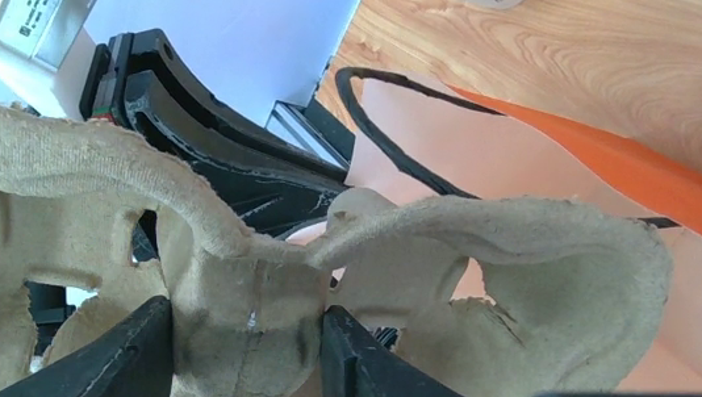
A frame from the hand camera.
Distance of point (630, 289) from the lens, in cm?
14.6 cm
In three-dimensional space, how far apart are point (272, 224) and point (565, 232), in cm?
16.4 cm
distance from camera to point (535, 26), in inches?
20.6 in
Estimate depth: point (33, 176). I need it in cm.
10.6 cm
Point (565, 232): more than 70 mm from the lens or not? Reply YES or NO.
YES
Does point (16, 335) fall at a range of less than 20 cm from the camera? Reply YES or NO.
YES
